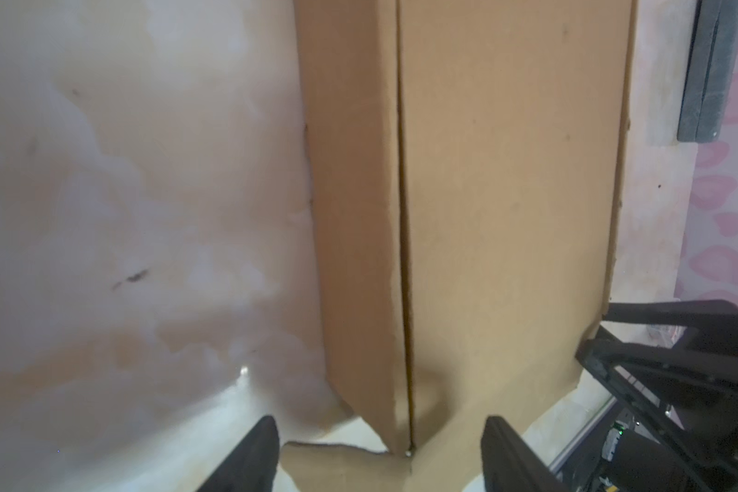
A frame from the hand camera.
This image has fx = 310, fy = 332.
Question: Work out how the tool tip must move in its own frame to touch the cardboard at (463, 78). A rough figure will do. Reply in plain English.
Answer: Shift 1 in to the right, 4 in up and 1 in forward.

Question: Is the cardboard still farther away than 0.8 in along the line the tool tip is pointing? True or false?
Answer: true

